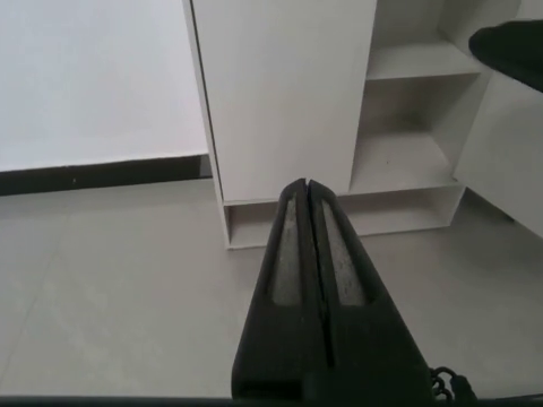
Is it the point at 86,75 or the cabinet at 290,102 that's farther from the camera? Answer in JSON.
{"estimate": "point at 86,75"}
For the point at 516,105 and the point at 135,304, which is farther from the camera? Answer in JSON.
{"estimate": "point at 135,304"}
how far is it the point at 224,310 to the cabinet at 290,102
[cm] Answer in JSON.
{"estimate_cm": 42.3}
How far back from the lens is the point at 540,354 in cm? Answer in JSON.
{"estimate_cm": 66.7}
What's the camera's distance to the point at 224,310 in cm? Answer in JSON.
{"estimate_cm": 74.5}
